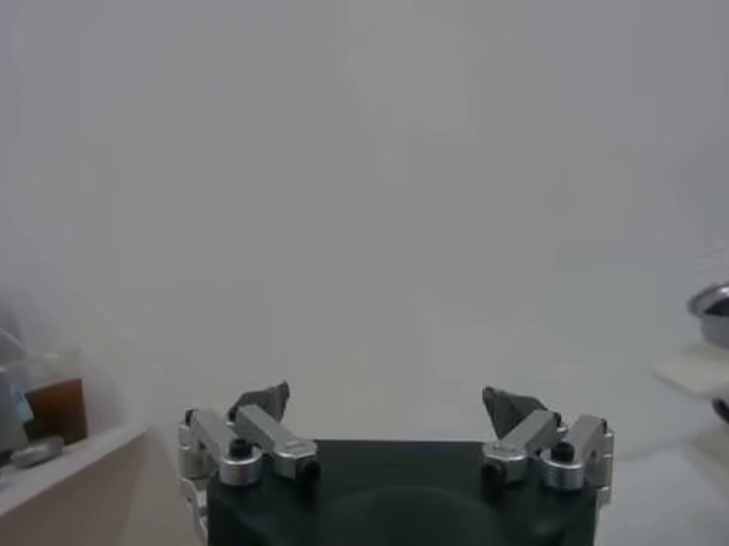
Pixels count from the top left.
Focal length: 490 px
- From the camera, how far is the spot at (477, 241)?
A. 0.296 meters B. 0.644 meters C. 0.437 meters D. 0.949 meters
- B.
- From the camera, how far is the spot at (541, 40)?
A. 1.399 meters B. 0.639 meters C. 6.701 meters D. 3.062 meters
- B.
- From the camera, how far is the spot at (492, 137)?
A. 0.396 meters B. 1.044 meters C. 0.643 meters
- C.
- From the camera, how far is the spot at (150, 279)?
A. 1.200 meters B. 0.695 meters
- B.
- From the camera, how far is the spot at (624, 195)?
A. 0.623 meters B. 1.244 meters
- A.
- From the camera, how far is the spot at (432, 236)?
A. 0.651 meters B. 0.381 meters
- A.
